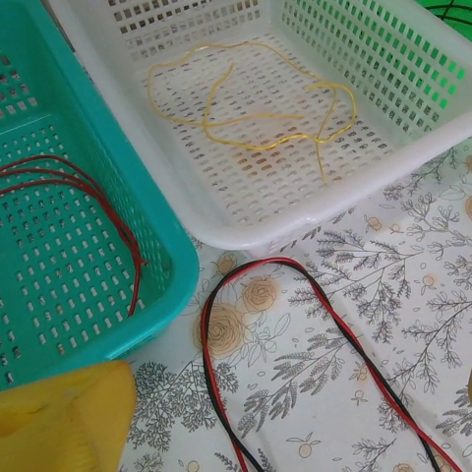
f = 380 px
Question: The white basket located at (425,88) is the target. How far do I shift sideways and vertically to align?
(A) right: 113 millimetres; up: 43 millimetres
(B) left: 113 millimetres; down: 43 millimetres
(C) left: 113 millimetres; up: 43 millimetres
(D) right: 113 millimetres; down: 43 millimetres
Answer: A

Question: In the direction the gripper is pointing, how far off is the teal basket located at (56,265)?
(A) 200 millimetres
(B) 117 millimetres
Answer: A

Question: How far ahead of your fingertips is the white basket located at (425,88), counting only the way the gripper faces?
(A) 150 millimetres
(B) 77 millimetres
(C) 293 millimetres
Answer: C

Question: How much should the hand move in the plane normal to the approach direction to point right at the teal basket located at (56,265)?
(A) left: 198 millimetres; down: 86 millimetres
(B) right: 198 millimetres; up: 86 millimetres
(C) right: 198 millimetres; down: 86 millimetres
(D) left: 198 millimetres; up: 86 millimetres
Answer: A

